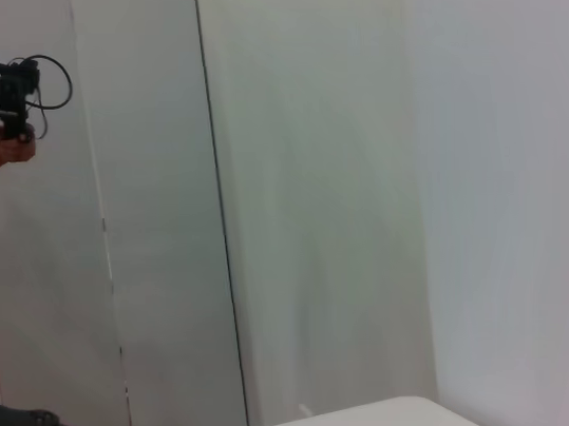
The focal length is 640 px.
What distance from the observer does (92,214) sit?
1643 mm

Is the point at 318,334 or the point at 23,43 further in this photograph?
the point at 23,43

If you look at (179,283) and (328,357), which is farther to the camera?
(179,283)

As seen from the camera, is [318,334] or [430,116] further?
[318,334]

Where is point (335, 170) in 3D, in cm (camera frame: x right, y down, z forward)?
(8.5, -7.2, 107.5)

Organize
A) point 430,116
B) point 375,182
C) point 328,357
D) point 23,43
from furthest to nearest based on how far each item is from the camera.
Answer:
point 23,43 > point 328,357 > point 375,182 > point 430,116

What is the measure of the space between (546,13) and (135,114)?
1218mm

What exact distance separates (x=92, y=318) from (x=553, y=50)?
4.599 feet

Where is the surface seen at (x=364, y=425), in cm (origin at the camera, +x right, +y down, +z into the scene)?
(9.5, 25.4, 76.2)

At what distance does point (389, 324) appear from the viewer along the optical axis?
3.249 ft

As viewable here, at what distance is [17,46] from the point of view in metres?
1.55

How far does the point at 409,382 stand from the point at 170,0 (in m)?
1.10

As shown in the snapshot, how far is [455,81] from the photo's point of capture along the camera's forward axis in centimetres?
68.4

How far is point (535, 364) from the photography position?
63.5cm

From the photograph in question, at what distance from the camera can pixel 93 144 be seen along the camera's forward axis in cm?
162.0

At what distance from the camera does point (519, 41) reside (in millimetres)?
594

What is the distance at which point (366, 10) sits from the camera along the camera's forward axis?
905mm

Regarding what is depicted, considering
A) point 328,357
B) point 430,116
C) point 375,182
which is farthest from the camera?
point 328,357

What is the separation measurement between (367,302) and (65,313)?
0.95 meters

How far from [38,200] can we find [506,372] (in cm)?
129.4

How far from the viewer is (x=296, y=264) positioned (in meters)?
1.28

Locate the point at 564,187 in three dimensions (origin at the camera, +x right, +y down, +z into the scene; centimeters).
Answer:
(24.7, -2.3, 57.0)

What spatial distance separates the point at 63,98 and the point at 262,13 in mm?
634
